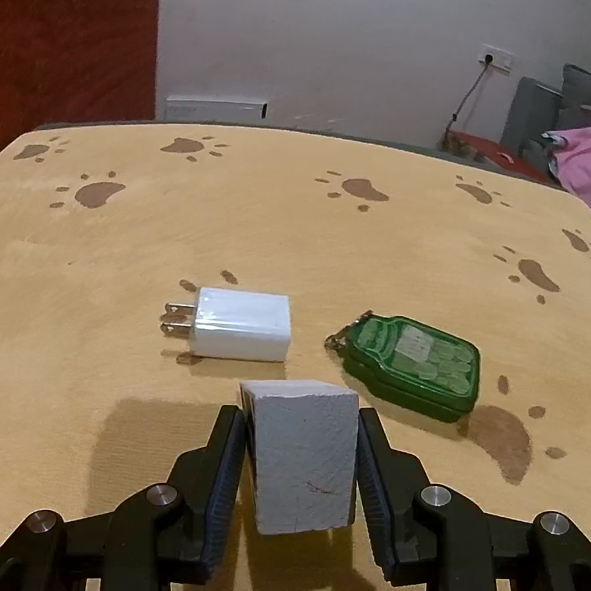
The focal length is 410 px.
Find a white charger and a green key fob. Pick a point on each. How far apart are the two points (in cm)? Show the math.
White charger: at (230, 325), depth: about 17.4 cm
Green key fob: at (410, 364), depth: about 17.7 cm
Difference across the image: about 8.1 cm
Depth difference = 17.7 - 17.4 = 0.3 cm
Straight-line distance = sqrt(difference across the image^2 + depth difference^2) = sqrt(8.1^2 + 0.3^2) = 8.1 cm
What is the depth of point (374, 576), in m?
0.123
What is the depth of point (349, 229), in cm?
28.8
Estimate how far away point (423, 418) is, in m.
0.179
